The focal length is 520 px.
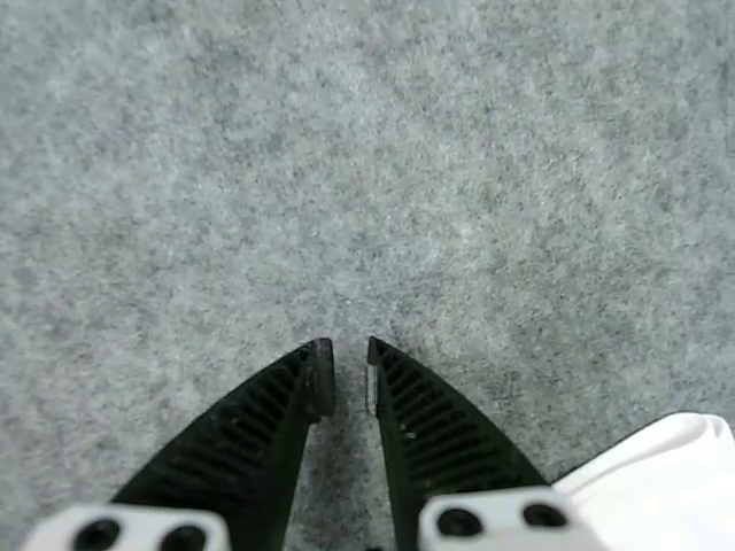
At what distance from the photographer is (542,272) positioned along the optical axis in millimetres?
144

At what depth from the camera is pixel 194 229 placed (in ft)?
0.431

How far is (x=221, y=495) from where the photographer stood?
8.2 cm

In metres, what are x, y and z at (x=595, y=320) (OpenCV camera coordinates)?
(0.068, 0.015, 0.147)

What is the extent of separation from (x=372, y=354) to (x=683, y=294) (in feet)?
0.309

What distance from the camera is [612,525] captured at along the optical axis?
139 millimetres

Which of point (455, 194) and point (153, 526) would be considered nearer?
point (153, 526)

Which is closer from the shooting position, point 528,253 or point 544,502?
point 544,502

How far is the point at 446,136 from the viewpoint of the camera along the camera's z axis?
139mm

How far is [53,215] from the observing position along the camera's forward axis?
0.127 m

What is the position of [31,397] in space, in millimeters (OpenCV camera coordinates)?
(-78, 31, 127)

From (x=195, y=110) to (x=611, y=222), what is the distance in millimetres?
115

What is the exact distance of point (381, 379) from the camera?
4.44 inches

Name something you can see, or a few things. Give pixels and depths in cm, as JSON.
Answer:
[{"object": "white shirt", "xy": [672, 475], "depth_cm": 14.1}]

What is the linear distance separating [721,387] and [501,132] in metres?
0.099

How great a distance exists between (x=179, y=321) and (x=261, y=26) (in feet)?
0.253

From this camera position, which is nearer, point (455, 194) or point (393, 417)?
point (393, 417)

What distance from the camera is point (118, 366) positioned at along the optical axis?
130 mm
